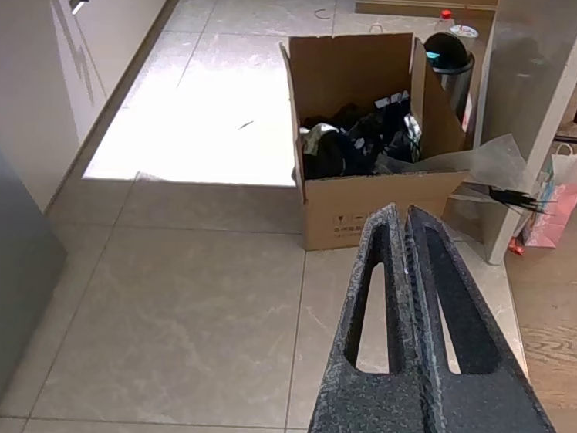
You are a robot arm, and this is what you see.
Along the viewing direction, how far away is the surface at (x=271, y=167) in m? No need to be exact. Just the number. 1.7
Let me know the depth of the surface at (x=82, y=248). Answer in m. No need to be exact. Just the number. 1.5
please estimate depth for the surface at (x=460, y=0)
Answer in m. No need to be exact. Just the number. 2.3
The surface at (x=14, y=33) and the surface at (x=130, y=152): which of them is farther from the lens? surface at (x=130, y=152)
Can you tell how far the surface at (x=25, y=197) is from the camera in m? No need to be exact. Just the number. 1.3
Tell me the distance from the viewpoint to the surface at (x=220, y=425). Answer in m. No need to be exact. Just the number. 1.2
